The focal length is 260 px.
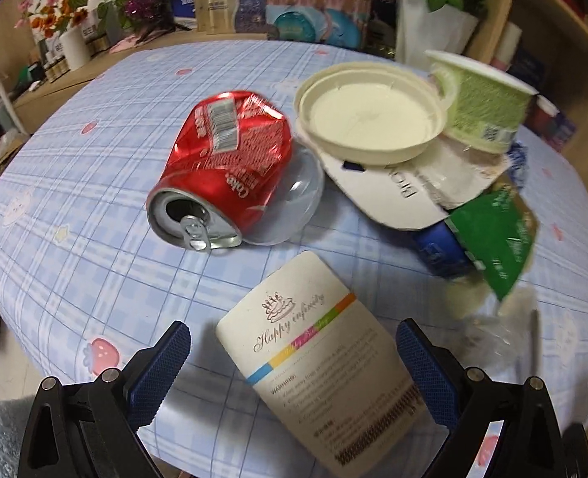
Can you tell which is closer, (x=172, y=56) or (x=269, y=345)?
(x=269, y=345)

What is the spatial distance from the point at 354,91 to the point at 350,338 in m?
0.16

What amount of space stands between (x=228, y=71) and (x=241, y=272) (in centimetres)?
29.9

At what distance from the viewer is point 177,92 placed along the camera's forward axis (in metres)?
0.26

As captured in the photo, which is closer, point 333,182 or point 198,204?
point 198,204

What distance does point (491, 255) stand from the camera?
10.4 centimetres

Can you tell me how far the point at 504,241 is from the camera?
10.6cm

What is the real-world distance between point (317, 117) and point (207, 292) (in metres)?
0.12

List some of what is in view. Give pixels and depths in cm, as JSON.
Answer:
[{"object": "crushed red Coke can", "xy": [227, 168], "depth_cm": 11.8}, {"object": "green wrapper", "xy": [496, 238], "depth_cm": 10.7}, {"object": "green cup", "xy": [484, 105], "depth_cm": 10.7}, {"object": "cream lid", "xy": [372, 116], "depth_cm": 14.2}, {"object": "blue checked table", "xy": [86, 205], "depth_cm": 16.5}, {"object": "white printed card", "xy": [322, 387], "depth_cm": 10.3}]

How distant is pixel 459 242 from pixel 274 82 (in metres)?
0.28

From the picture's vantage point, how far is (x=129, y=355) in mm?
112

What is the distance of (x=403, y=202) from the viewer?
12.5cm

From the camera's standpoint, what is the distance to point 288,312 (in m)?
0.12

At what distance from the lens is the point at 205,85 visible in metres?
0.27

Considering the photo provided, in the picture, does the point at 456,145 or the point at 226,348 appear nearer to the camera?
the point at 226,348

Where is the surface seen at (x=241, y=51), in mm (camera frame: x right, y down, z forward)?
(-89, -327, 348)

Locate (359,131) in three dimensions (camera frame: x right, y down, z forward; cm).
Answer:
(3.9, -6.4, 13.8)

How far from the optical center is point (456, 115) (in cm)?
12.7
